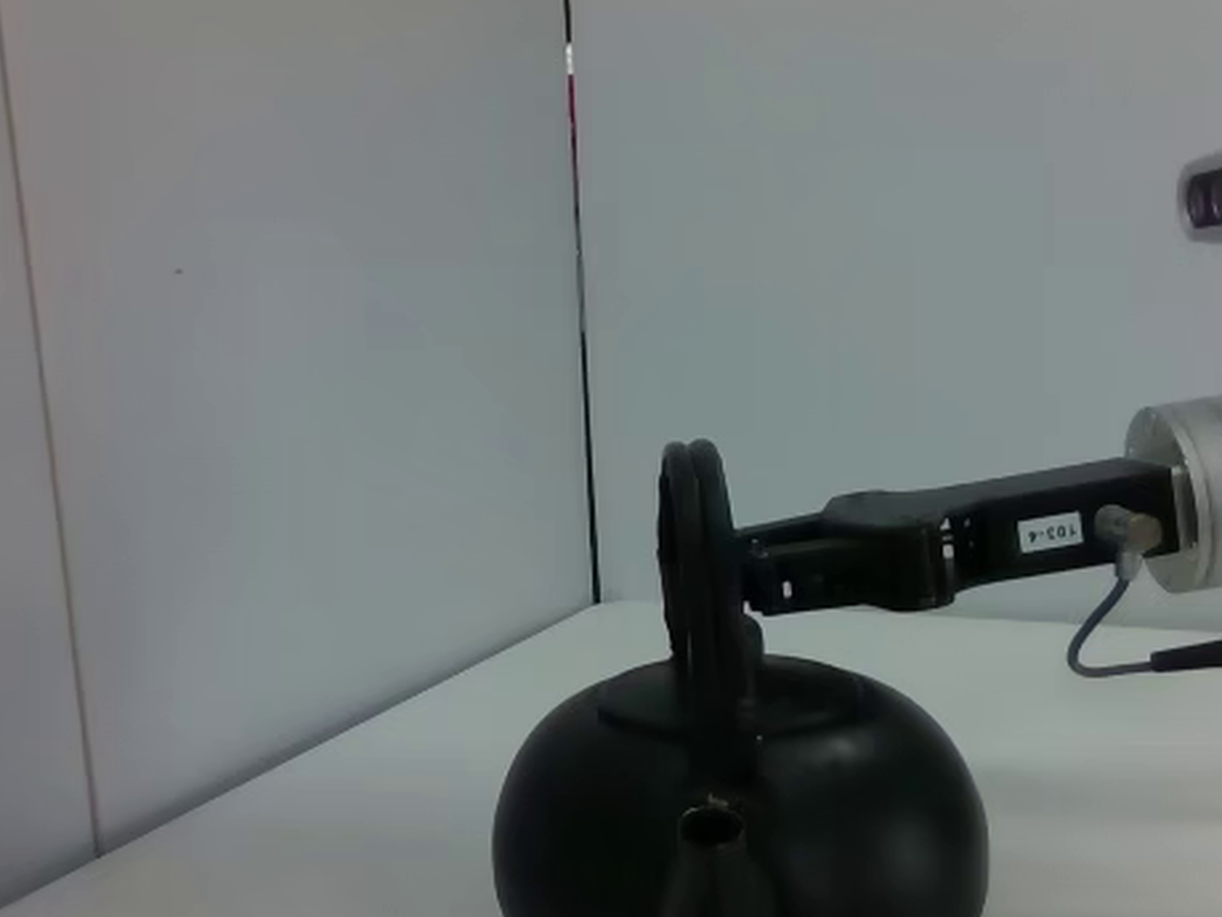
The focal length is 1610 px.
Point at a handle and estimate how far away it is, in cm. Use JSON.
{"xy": [694, 548], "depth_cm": 41.0}
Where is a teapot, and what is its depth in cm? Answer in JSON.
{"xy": [745, 854], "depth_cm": 39.8}
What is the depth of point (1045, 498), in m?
0.440
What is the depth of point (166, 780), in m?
0.648
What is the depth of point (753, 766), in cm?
41.1
